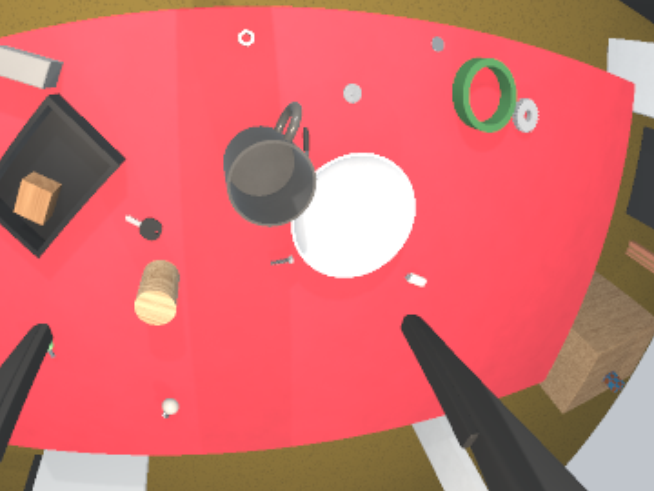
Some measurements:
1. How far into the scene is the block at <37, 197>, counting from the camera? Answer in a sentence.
That's 32.0 cm.
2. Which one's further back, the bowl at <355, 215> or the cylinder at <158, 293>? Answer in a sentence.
It's the bowl.
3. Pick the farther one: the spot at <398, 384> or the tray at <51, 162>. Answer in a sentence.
The spot at <398, 384> is further.
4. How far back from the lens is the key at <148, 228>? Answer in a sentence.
It's roughly 40.7 cm from the lens.
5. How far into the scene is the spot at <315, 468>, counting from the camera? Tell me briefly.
Around 215.7 cm.
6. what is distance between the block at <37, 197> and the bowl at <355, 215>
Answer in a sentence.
They're about 37.6 cm apart.
